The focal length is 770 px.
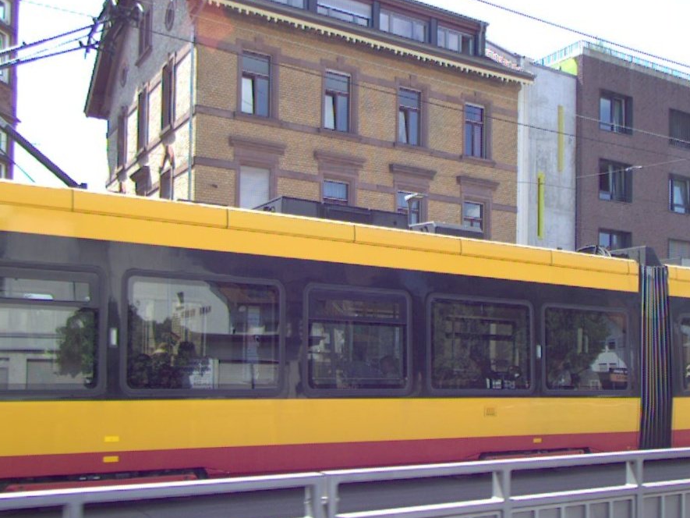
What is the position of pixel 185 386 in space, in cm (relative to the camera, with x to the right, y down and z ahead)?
(-176, 136, 844)

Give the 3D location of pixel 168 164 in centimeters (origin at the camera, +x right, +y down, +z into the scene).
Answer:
(-586, -297, 2614)

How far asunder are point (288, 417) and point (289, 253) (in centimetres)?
186

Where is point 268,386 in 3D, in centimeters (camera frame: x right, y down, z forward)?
(-88, 142, 880)

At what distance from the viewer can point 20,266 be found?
25.0 ft

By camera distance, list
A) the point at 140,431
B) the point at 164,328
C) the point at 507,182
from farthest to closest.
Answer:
the point at 507,182
the point at 164,328
the point at 140,431

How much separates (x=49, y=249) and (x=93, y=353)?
1.11 m

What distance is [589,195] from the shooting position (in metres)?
32.9

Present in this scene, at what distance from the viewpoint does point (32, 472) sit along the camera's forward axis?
25.2ft

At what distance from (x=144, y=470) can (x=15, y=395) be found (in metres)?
1.49

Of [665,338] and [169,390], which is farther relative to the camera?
[665,338]

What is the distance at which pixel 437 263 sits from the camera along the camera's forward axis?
10.2m

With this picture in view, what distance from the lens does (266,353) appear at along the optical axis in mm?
8998

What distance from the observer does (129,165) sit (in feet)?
101

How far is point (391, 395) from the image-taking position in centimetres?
960

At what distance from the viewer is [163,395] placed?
8146mm

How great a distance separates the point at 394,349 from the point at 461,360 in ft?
5.33

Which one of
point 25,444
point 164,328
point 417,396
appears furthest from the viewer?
point 164,328

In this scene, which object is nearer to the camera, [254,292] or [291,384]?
[291,384]

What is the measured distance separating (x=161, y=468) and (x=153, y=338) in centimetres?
283

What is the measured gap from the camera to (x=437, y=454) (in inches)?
390

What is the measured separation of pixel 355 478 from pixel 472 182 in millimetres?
21181

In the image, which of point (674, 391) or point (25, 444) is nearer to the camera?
point (25, 444)
